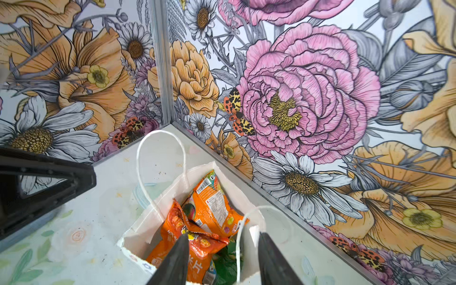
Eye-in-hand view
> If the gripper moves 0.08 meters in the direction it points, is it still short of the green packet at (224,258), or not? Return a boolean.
True
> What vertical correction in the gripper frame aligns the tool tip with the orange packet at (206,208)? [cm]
The up/down move of the end effector in its own frame that lines it up with the orange packet at (206,208) is 15.0 centimeters down.
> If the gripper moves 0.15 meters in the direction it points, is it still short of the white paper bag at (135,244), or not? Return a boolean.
False
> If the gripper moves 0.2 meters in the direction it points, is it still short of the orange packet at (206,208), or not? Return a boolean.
False
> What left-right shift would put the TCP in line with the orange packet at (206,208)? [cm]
The TCP must translate sideways to align with the orange packet at (206,208), by 3.0 centimeters to the left.
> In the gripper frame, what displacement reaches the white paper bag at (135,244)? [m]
Using the gripper's own axes, the move from the fingertips to the white paper bag at (135,244) is 0.134 meters to the left, 0.144 meters down and 0.100 meters forward.
